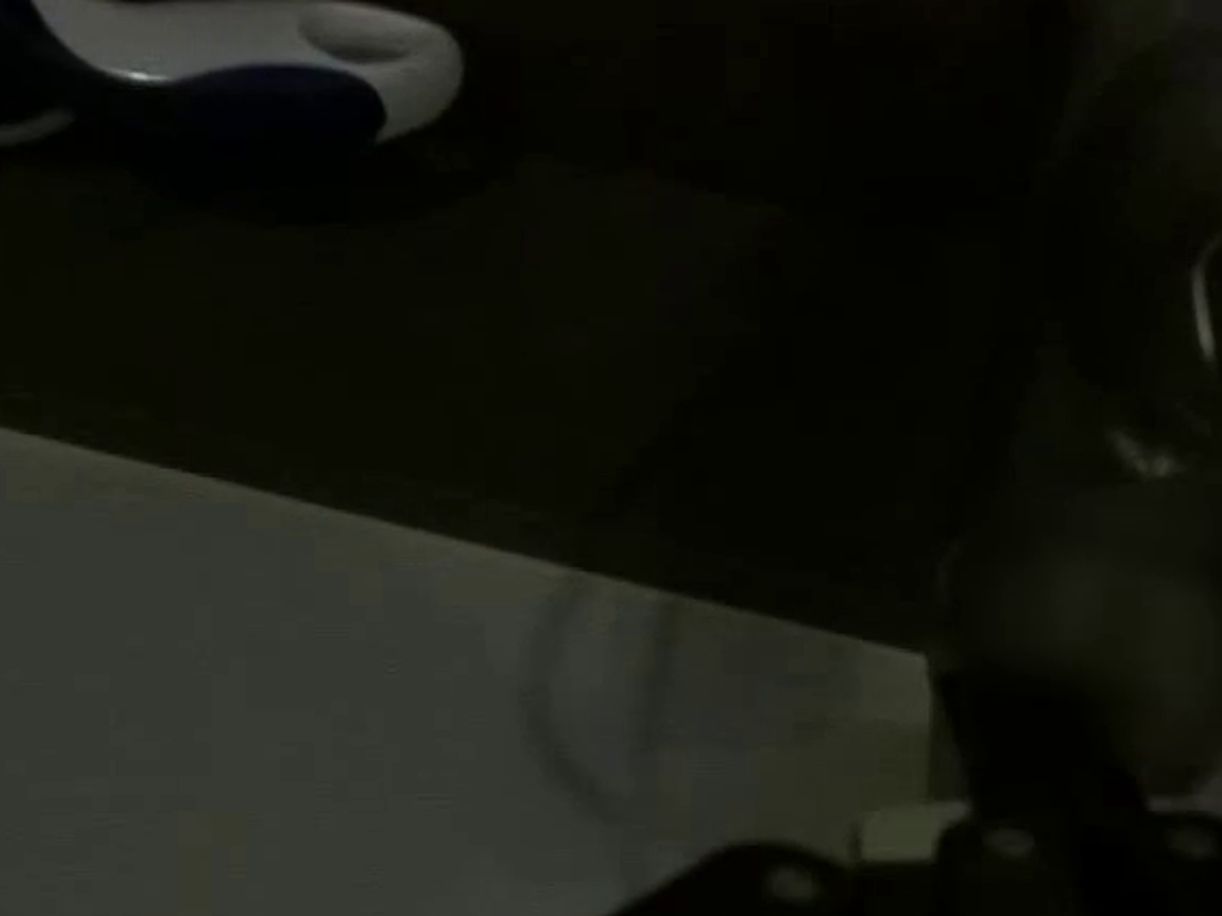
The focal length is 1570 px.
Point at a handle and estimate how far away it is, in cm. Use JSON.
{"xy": [311, 73], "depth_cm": 33.1}
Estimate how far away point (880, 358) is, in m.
0.378
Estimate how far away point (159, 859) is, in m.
0.340
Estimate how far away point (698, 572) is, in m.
0.365
